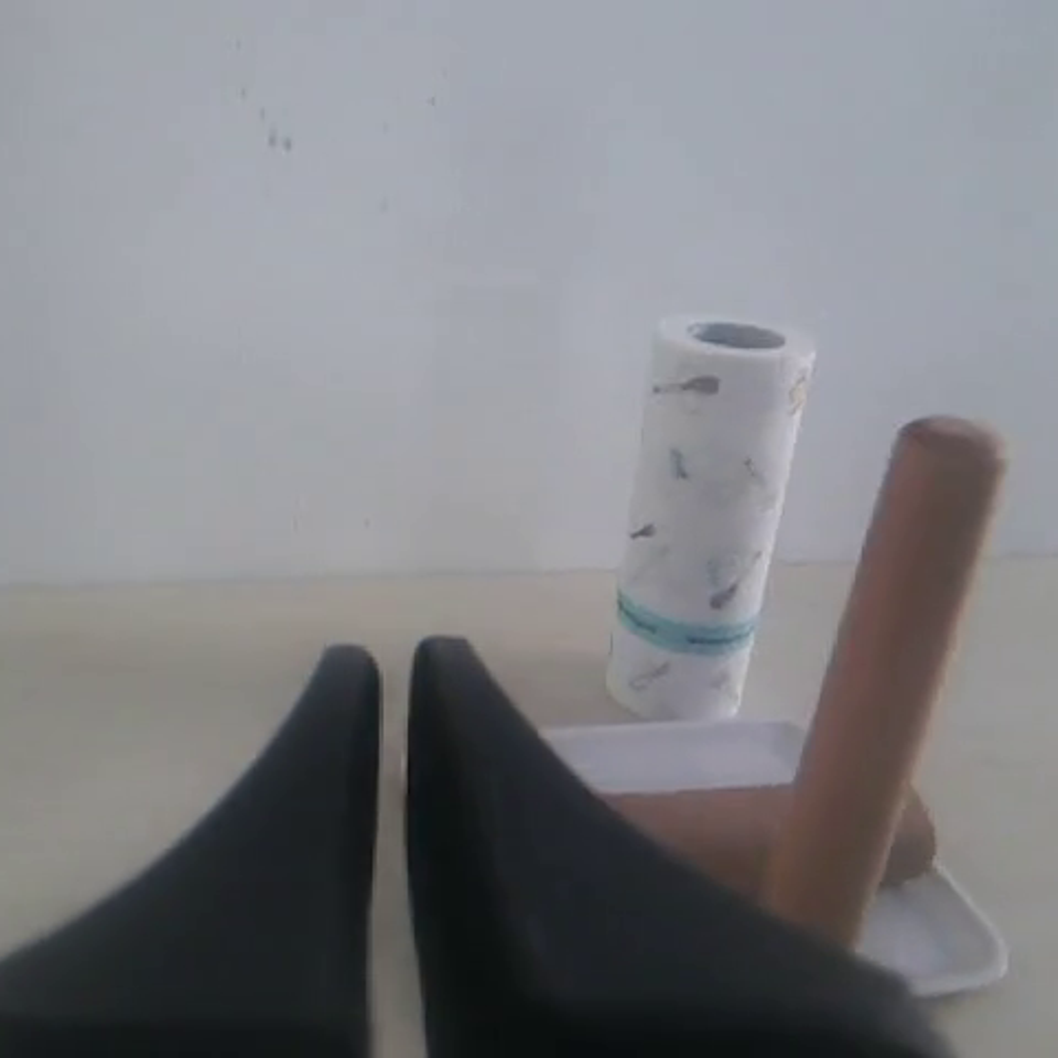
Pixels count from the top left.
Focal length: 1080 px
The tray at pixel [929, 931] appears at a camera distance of 0.529m.
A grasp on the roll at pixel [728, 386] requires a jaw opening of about 0.079m.
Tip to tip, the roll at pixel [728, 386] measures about 0.237m.
